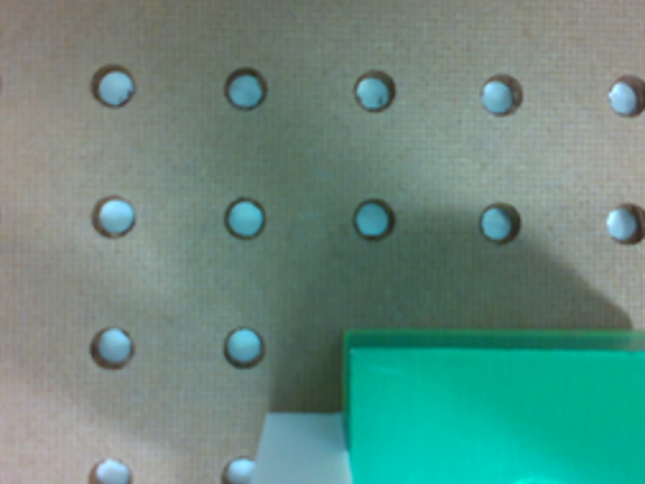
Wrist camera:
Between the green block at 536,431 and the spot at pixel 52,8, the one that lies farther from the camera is the spot at pixel 52,8.
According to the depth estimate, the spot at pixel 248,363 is 16 centimetres from the camera.
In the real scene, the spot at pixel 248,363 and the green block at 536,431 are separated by 6 centimetres, point to point.
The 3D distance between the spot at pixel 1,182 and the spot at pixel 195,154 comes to 4 centimetres.
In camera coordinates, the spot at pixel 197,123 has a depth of 15 centimetres.
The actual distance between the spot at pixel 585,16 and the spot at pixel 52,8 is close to 10 centimetres.
